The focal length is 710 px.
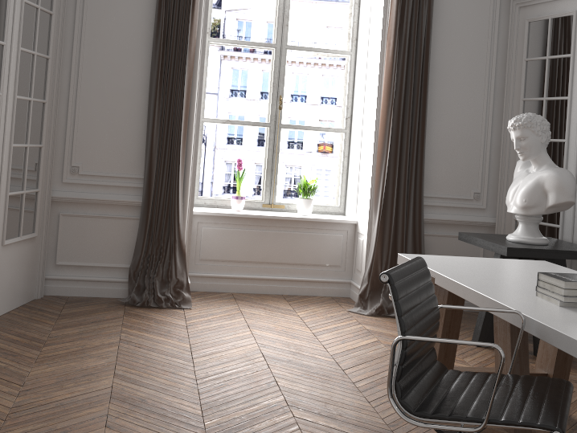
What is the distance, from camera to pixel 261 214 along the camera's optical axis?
6211 millimetres

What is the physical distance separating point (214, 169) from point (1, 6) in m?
5.05

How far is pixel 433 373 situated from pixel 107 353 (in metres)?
2.30

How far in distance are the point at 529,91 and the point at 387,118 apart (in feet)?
3.91

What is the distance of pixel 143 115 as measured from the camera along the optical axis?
5.63 m

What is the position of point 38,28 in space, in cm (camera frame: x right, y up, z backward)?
(-181, 135, -497)

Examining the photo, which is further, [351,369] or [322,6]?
[322,6]

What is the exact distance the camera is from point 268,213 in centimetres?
640

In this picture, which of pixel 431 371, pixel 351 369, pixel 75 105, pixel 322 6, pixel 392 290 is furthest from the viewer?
pixel 322 6

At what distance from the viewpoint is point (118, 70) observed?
555 centimetres

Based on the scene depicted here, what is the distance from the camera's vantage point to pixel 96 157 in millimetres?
5599

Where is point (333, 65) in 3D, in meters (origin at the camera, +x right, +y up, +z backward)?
(0.61, 2.02, -9.37)

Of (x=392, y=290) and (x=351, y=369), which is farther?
(x=351, y=369)

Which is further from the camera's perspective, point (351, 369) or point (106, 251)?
point (106, 251)

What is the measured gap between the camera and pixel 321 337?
506 cm

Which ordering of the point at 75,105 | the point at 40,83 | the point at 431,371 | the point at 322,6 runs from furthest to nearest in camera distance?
the point at 322,6, the point at 75,105, the point at 40,83, the point at 431,371

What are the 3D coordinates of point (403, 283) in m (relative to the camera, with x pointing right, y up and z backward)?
(0.38, -0.22, -2.44)

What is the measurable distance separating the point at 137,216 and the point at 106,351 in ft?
5.22

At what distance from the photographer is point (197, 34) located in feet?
18.3

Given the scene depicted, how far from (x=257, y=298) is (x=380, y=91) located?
203 cm

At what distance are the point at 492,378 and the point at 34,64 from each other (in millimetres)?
3802

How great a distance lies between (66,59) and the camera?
5467mm

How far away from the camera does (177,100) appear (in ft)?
18.3
